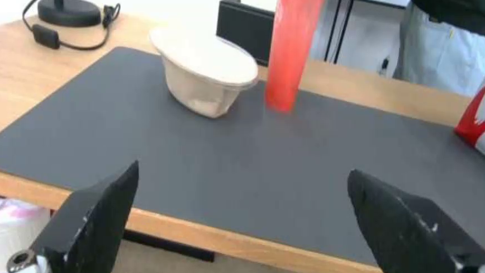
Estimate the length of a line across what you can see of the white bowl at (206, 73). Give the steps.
Actual size ≈ 13.0 cm
Endpoints: (156, 48), (241, 91)
Apparent size = √((241 − 156)² + (91 − 48)²) = 95 px
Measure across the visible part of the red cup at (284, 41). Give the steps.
Actual size ≈ 6.3 cm
Endpoints: (272, 38), (309, 48)
Apparent size = √((309 − 272)² + (48 − 38)²) = 38 px
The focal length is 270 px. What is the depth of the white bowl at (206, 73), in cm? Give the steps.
Depth = focal length × actual size ÷ apparent size = 270 × 13.0 ÷ 95 = 36.9 cm
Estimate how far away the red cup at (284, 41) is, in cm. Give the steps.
Depth = focal length × actual size ÷ apparent size = 270 × 6.3 ÷ 38 = 44.8 cm
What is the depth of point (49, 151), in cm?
30.9
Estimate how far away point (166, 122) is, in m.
0.40
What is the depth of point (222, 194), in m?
0.32
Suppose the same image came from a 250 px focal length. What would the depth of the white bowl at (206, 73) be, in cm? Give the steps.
Depth = focal length × actual size ÷ apparent size = 250 × 13.0 ÷ 95 = 34.2 cm
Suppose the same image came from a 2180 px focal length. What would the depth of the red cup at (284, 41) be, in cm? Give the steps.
Depth = focal length × actual size ÷ apparent size = 2180 × 6.3 ÷ 38 = 361.4 cm
